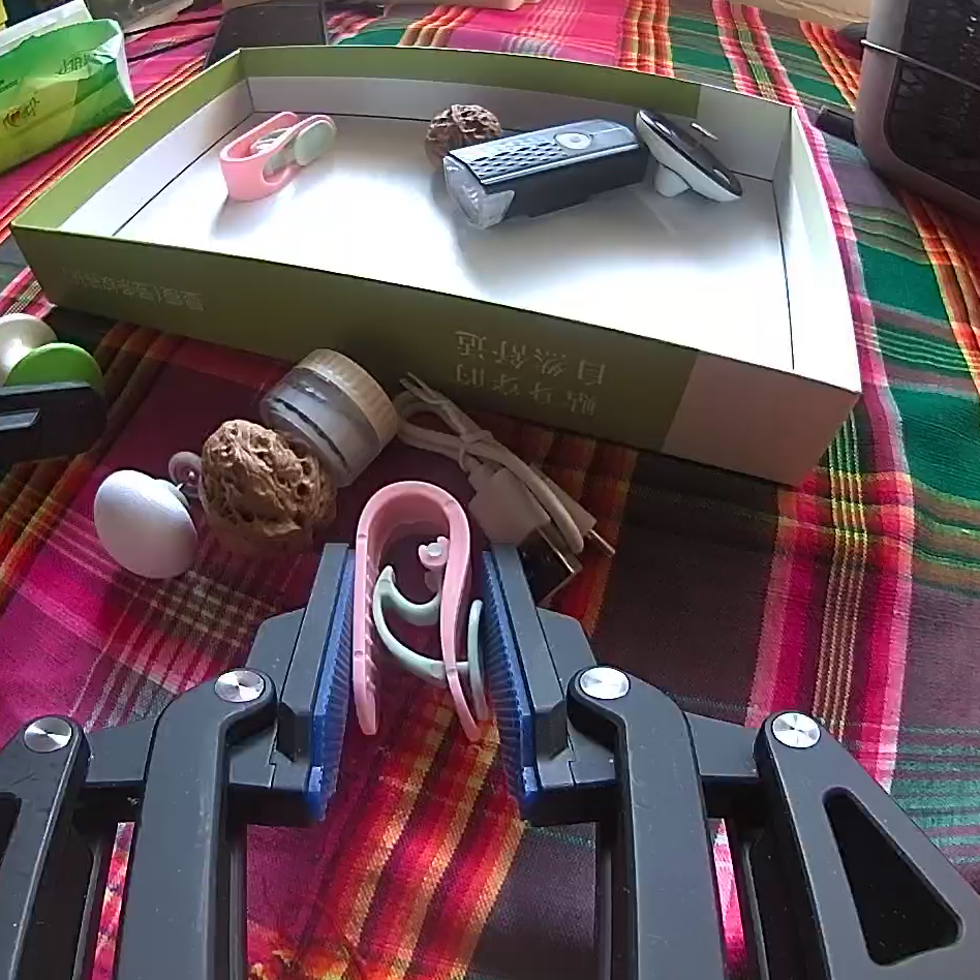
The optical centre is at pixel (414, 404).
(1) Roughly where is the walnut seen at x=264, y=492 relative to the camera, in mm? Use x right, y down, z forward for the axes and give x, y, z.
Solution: (-28, 17, 117)
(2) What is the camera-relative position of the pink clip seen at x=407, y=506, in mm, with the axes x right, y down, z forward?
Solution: (-1, 20, 123)
